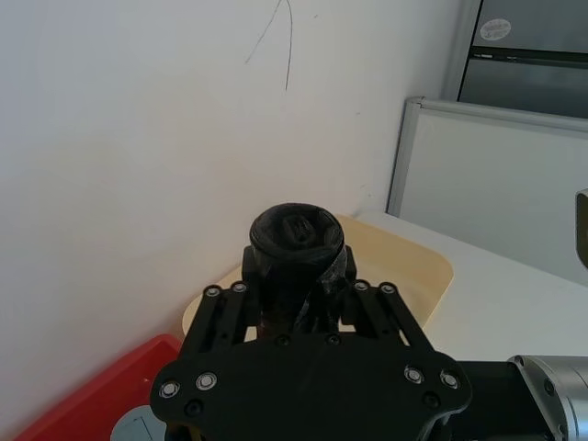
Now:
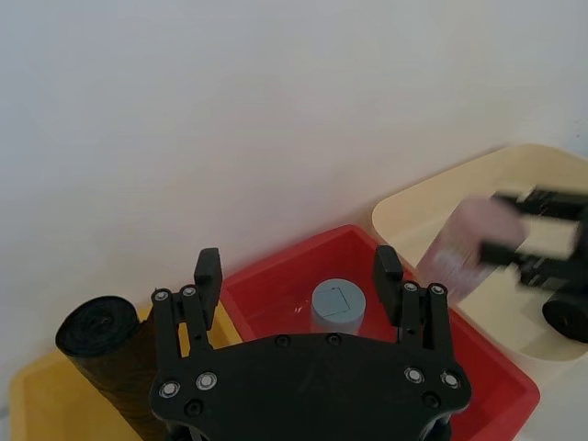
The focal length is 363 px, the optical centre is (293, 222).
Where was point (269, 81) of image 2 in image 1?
[15, 228]
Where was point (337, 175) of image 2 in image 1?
[134, 291]
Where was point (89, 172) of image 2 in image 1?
out of view
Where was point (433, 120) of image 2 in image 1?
[227, 217]
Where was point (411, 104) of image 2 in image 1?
[198, 209]
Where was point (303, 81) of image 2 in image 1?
[62, 218]
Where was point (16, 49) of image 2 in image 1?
out of view
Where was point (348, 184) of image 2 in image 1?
[151, 295]
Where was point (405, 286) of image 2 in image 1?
on the gripper
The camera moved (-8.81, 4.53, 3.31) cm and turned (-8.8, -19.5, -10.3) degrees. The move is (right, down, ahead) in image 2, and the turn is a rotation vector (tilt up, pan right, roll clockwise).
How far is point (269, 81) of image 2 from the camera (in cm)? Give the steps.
Match in image 1: (15, 228)
Lens distortion: small
Corrected for the turn = (15, 228) rotated by (8.8, 19.5, 10.3) degrees = (179, 143)
Shift in x = 179 - 269 = -90 px
Pixels from centre = 179 - 293 = -114 px
Depth = (focal length × move right - pixels from centre × move ahead) / shift = (363 × (-8.81) - (-114) × 3.31) / (-90) = (-3198.03 - (-377.34)) / (-90) = -2820.69 / (-90) = 31.3 cm
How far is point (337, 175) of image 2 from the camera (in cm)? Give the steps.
Match in image 1: (134, 291)
Lens distortion: small
Corrected for the turn = (134, 291) rotated by (8.8, 19.5, 10.3) degrees = (263, 215)
Shift in x = 263 - 337 = -74 px
Pixels from centre = 263 - 293 = -30 px
Depth = (focal length × move right - pixels from centre × move ahead) / shift = (363 × (-8.81) - (-30) × 3.31) / (-74) = (-3198.03 - (-99.3)) / (-74) = -3098.73 / (-74) = 41.9 cm
